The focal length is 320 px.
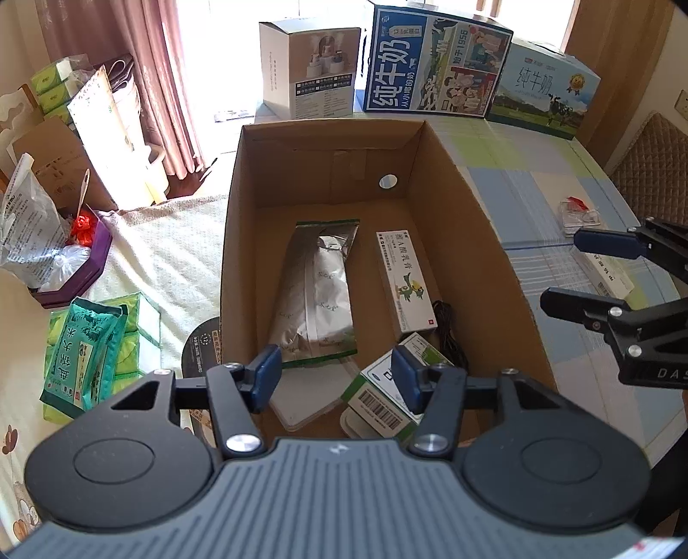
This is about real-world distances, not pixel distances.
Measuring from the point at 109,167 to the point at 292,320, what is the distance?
0.946m

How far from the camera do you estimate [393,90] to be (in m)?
0.528

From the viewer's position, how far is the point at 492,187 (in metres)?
0.472

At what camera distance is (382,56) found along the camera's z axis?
46.3 cm

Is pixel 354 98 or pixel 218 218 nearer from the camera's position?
pixel 354 98

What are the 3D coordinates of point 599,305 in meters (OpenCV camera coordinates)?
(0.132, 0.016, 0.121)

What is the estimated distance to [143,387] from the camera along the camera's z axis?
79 millimetres

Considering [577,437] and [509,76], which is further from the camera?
[509,76]

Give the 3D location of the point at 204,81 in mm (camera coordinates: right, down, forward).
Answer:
(-694, -997, 1348)

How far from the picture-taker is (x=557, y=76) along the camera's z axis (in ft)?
1.543

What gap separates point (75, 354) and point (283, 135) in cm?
49.7

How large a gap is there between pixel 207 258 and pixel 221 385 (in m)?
0.673

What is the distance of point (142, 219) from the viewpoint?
76.0cm

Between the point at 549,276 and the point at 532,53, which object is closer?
the point at 549,276

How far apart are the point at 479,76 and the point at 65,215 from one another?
1.150m

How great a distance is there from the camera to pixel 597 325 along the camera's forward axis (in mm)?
120

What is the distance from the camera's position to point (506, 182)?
0.483 m

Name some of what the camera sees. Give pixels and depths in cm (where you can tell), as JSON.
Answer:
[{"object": "crinkled silver foil pouch", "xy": [318, 296], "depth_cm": 27.8}, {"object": "dark coiled cord", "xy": [445, 327]}, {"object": "green-and-white barcoded carton", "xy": [383, 396], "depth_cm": 20.7}, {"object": "open brown box", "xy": [465, 241], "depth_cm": 28.7}, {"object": "flat white carton", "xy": [611, 273], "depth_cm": 36.0}]
